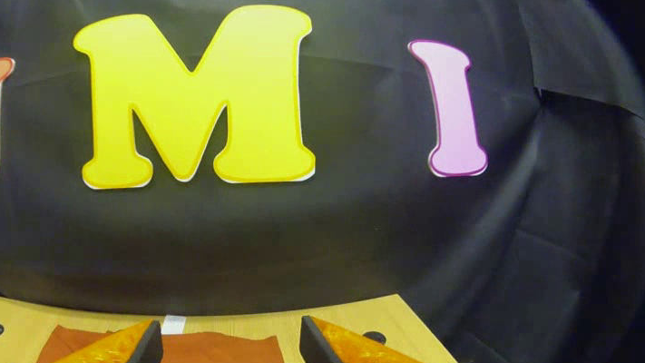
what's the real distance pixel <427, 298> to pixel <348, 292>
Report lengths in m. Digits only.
0.268
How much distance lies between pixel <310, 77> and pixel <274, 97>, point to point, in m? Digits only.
0.070
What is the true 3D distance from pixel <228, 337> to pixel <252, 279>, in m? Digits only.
0.147
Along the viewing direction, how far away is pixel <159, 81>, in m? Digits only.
0.340
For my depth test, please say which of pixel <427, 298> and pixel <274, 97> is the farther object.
pixel <427, 298>
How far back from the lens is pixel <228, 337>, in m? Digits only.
0.470
